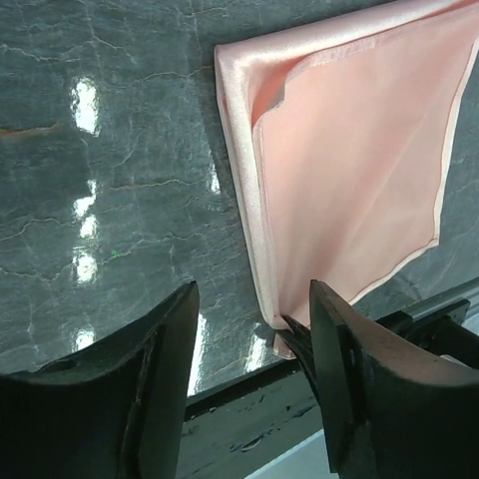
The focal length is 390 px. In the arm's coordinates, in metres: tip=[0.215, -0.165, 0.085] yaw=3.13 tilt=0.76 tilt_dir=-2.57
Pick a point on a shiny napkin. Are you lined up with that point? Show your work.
Shiny napkin: pixel (338, 107)
Spot straight below the gripper: (159, 220)
Error right in the picture ≈ 0.130 m
Error up in the picture ≈ 0.044 m
Picture right, in the arm's axes = (cos(yaw), sin(yaw)) = (cos(3.13), sin(3.13)) = (-1.000, 0.012)
Picture up, in the arm's axes = (-sin(yaw), cos(yaw)) = (-0.012, -1.000)
Move = error right × picture right + error up × picture up = 0.130 × (-1.000, 0.012) + 0.044 × (-0.012, -1.000) = (-0.131, -0.042) m
New position = tip + move = (0.215, -0.165) + (-0.131, -0.042) = (0.084, -0.207) m
Distance to move = √((-0.131)² + (-0.042)²) = 0.138 m
Lined up (within 0.02 m)? 0.138 ≥ 0.02, so no
